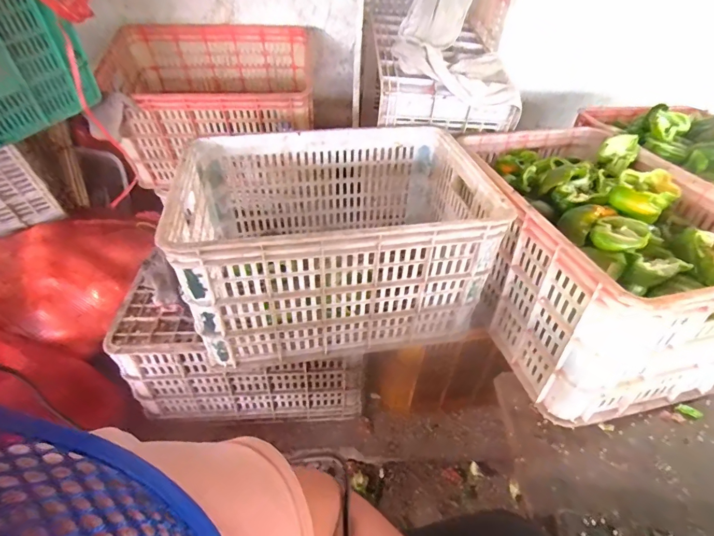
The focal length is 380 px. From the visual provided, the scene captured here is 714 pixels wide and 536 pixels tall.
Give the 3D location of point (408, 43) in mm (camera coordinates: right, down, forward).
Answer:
(110, -478, 816)

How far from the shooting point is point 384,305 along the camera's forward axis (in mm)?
641

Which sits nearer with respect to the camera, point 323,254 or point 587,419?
point 323,254

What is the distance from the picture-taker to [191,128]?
0.970 m

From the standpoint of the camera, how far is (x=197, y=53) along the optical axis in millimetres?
1122

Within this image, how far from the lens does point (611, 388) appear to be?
563 millimetres

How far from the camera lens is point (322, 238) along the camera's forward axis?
20.59 inches

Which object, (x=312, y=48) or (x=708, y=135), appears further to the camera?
(x=312, y=48)

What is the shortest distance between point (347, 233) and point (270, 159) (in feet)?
1.155

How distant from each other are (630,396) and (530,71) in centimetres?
120.5

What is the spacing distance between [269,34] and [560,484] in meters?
1.257

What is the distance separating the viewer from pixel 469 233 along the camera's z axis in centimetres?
56.5

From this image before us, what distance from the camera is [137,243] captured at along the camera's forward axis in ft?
3.388

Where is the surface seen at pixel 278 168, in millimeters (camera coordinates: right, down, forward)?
(-164, -209, 802)

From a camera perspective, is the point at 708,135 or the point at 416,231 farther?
the point at 708,135

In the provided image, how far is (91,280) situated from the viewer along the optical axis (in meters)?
0.972

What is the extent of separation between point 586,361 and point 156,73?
4.412ft

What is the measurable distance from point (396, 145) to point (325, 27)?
599 mm

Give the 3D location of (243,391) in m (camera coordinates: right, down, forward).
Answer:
(-0.246, 0.268, 0.834)

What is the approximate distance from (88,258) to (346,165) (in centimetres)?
69.5

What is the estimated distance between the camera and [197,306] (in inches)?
22.39

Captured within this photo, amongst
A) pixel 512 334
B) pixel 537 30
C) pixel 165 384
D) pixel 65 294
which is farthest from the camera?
pixel 537 30

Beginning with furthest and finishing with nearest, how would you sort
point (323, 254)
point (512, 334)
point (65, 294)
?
1. point (65, 294)
2. point (512, 334)
3. point (323, 254)
